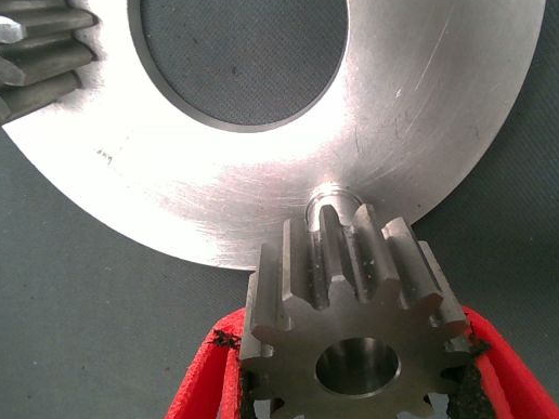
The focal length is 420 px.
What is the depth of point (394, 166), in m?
0.11
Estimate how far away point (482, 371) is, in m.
0.07
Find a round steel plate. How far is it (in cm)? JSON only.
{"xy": [437, 82], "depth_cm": 10.2}
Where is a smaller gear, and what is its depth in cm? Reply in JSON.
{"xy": [355, 331], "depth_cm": 7.2}
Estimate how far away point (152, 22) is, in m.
0.10
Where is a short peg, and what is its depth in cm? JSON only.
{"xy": [329, 206], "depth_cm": 9.3}
